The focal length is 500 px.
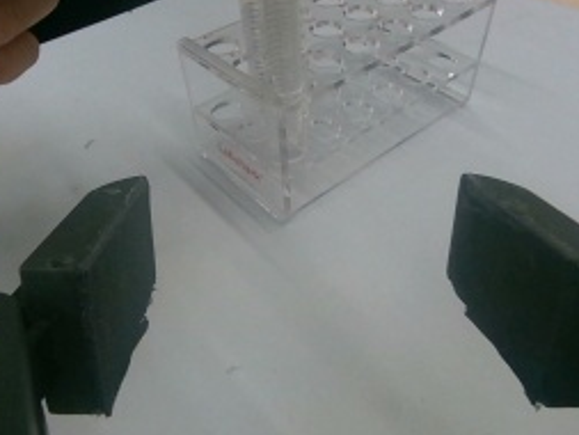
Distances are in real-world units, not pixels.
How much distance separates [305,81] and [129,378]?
149 mm

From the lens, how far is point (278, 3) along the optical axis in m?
0.222

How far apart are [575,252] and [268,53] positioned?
7.47 inches

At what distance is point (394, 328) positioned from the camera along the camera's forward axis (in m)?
0.216

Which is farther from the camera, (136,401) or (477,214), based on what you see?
(136,401)

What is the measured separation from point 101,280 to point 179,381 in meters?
0.142

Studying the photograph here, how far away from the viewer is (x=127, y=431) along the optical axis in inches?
7.47

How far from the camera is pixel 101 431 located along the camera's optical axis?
189 mm

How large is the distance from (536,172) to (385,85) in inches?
3.75

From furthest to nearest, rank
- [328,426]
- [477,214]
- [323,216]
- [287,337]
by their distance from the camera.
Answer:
[323,216]
[287,337]
[328,426]
[477,214]

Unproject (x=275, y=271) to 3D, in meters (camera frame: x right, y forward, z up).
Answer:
(-0.007, 0.239, -0.026)

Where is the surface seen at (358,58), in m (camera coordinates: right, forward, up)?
(0.032, 0.235, 0.075)

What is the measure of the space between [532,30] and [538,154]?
0.147m

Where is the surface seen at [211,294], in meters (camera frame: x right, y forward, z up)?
(-0.036, 0.231, -0.036)

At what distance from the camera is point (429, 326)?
8.50 inches

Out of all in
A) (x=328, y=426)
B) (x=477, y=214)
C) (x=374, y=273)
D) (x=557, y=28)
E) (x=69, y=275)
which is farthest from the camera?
(x=557, y=28)

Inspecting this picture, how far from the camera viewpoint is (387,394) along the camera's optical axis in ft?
0.645

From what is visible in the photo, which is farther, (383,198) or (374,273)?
(383,198)

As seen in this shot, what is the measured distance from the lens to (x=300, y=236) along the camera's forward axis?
0.829 feet

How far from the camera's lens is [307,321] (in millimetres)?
220

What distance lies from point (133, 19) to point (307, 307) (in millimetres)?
327

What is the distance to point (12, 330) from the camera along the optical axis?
0.063 m

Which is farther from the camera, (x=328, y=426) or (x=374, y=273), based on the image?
(x=374, y=273)
